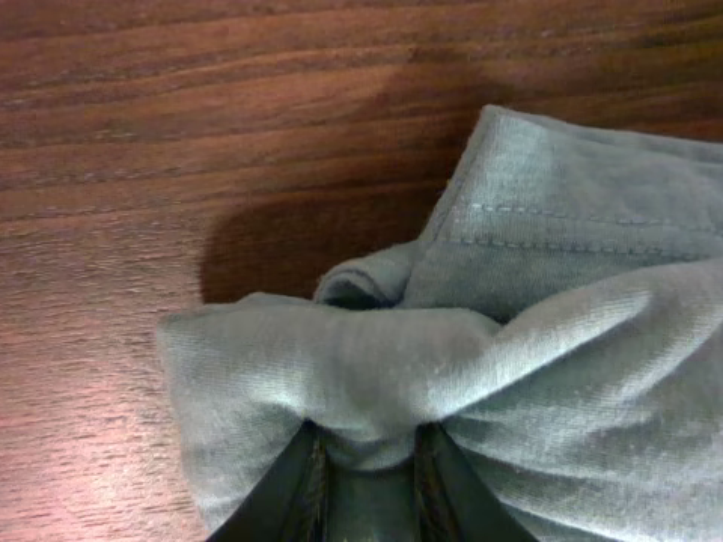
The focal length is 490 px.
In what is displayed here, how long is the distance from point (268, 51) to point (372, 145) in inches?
1.00

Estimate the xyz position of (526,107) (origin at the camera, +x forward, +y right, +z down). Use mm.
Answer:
(94, 32, -32)

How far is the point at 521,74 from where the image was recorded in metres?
0.091

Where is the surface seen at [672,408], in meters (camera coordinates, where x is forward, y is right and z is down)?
(0.090, 0.059, 0.026)

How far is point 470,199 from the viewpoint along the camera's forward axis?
0.092 meters

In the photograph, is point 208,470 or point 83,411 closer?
point 208,470

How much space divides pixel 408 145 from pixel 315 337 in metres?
0.042

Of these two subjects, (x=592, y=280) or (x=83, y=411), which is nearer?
(x=592, y=280)

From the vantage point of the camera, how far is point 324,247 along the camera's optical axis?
0.341 feet

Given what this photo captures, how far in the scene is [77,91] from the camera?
92mm

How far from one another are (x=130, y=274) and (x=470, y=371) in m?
0.074

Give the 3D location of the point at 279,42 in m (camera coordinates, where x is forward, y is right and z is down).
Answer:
(0.089, -0.015, -0.041)

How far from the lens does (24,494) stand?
129 mm

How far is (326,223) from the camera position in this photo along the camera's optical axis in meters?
0.102

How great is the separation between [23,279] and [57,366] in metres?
0.022

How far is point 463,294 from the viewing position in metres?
0.095

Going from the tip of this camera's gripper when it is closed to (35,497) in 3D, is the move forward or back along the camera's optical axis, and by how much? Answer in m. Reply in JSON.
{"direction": "forward", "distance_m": 0.034}

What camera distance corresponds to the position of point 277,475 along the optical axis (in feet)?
0.233

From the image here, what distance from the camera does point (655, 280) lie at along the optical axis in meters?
0.089

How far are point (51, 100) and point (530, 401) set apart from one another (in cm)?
10.6

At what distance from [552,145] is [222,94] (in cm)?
6.3

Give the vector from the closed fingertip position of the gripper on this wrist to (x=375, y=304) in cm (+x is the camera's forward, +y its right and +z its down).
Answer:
(0.2, 0.1, -2.7)

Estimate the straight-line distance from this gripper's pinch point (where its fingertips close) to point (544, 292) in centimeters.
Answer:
4.5

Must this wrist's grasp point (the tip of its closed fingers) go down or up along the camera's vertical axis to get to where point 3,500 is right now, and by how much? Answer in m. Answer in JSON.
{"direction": "down", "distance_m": 0.026}
